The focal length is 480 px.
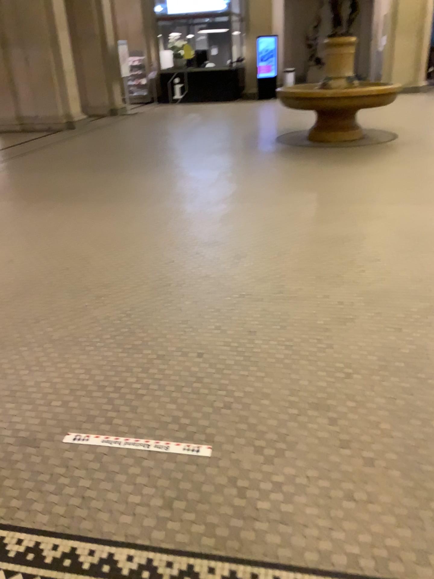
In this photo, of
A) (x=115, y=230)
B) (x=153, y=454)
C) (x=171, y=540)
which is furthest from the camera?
(x=115, y=230)

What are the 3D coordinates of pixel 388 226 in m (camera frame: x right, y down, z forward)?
(1.43, -0.47, 3.93)

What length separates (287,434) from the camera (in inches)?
72.8

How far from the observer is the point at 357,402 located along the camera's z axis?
199 cm

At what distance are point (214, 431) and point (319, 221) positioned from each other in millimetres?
2652

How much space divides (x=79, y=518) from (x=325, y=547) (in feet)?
2.57

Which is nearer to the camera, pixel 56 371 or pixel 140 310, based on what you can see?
pixel 56 371

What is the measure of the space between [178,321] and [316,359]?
2.68 ft

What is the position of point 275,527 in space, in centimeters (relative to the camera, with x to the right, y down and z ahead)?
(19, 76, 149)

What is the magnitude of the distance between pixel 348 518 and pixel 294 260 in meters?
2.10

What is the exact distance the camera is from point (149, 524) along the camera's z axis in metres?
1.52

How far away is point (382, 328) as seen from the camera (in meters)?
2.50

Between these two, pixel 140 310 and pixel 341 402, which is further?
pixel 140 310

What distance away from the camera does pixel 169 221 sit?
4.29 m

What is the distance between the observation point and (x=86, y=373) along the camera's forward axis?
228 cm

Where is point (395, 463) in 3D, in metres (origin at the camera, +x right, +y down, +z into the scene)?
(0.64, 0.64, 1.70)

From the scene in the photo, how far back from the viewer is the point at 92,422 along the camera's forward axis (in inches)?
77.0

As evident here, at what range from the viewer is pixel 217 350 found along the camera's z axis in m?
2.40

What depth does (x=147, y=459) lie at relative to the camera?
1769mm

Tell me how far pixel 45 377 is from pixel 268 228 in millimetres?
2344

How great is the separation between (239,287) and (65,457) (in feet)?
5.16

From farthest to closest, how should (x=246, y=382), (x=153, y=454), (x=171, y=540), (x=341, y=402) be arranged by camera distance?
1. (x=246, y=382)
2. (x=341, y=402)
3. (x=153, y=454)
4. (x=171, y=540)

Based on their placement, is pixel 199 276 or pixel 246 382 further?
pixel 199 276
